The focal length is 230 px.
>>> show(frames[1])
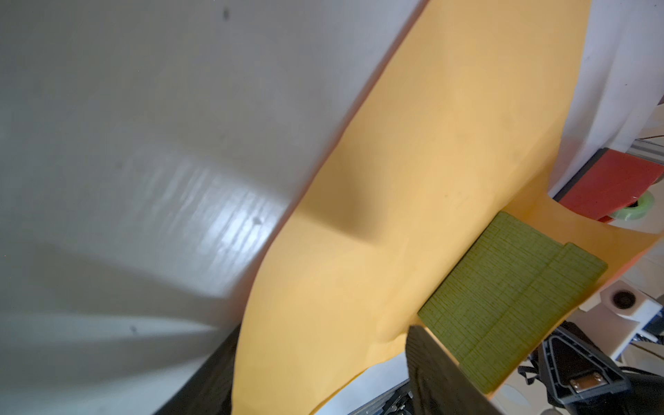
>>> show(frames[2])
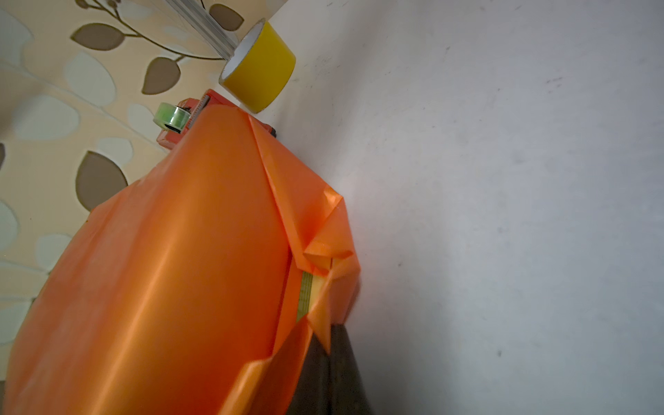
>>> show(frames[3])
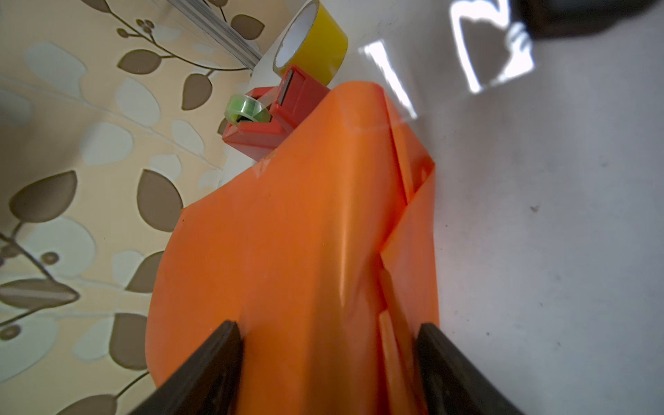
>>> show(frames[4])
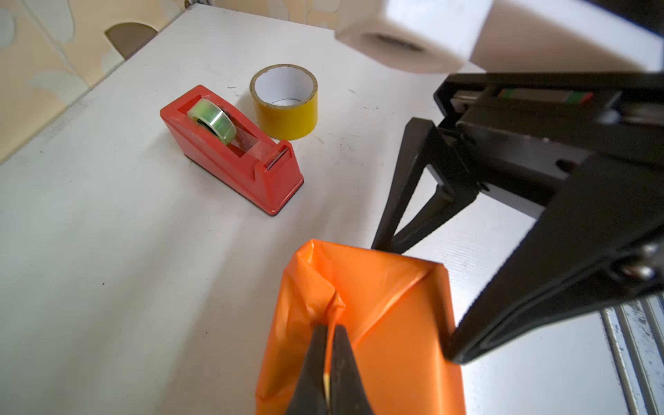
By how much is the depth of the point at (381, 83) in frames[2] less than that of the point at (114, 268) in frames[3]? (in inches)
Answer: 8.3
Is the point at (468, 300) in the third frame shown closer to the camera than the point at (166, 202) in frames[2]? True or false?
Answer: false
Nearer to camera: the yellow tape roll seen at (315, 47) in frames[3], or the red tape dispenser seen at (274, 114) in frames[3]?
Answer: red tape dispenser
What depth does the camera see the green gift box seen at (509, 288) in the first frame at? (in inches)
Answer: 7.7
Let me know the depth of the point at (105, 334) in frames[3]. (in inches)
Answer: 14.0
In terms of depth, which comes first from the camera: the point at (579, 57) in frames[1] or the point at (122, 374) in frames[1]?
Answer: point at (122, 374) in frames[1]
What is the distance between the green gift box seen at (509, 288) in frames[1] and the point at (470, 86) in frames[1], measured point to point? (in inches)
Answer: 7.2
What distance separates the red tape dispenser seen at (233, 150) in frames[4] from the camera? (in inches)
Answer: 9.5
